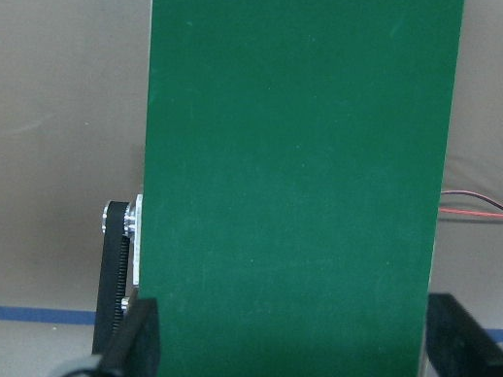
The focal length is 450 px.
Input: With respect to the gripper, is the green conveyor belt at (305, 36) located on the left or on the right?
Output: right
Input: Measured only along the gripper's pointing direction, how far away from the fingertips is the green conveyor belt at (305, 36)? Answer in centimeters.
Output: 6.7
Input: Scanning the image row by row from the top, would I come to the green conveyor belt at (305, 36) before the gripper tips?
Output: yes
